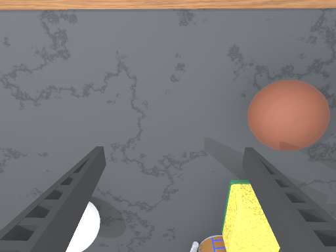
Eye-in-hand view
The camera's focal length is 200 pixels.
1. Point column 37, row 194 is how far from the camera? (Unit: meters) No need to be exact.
0.24 meters
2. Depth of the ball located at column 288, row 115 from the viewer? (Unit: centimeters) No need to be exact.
14 centimeters
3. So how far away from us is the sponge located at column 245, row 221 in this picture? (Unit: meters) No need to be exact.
0.20 meters
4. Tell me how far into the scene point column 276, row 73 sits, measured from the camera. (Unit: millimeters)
178 millimeters
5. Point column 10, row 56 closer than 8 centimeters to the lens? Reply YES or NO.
NO
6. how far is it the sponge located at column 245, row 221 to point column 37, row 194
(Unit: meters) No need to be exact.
0.24 meters
